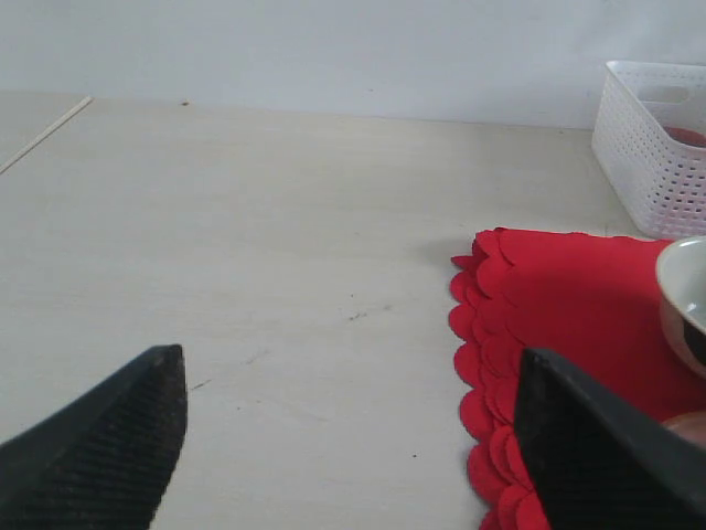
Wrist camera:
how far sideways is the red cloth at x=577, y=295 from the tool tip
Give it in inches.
right: 5.6 in
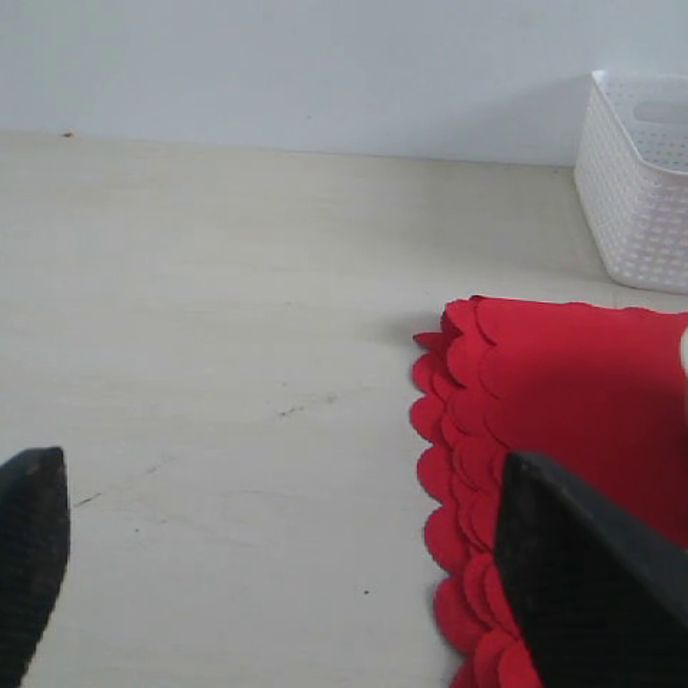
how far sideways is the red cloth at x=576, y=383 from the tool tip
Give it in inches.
right: 5.6 in
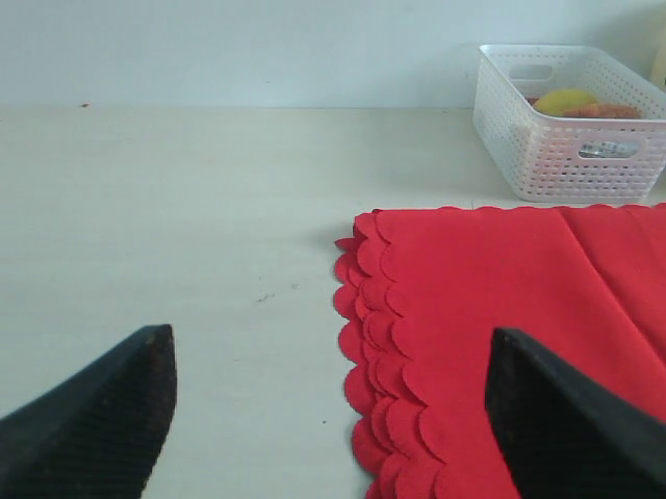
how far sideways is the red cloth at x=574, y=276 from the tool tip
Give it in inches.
right: 7.1 in
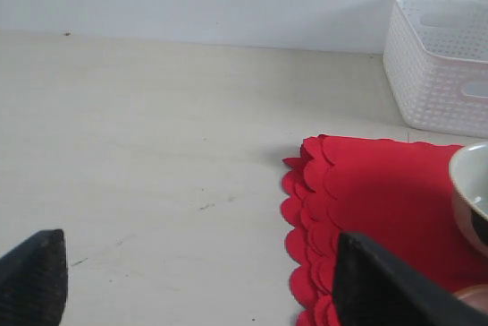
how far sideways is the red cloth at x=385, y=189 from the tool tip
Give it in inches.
right: 5.7 in
